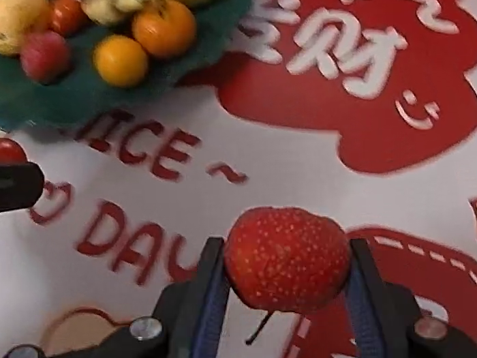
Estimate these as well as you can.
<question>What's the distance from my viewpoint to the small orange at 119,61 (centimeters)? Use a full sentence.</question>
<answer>The range from the camera to the small orange at 119,61 is 22.9 cm.</answer>
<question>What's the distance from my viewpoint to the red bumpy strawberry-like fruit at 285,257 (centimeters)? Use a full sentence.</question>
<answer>The range from the camera to the red bumpy strawberry-like fruit at 285,257 is 9.8 cm.</answer>
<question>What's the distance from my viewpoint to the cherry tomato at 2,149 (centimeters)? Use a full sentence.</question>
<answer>The range from the camera to the cherry tomato at 2,149 is 14.5 cm.</answer>
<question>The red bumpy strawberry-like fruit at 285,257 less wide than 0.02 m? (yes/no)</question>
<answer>no</answer>
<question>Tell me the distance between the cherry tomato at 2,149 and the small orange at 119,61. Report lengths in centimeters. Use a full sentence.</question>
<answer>Measured point to point, the cherry tomato at 2,149 and the small orange at 119,61 are 10.0 cm apart.</answer>
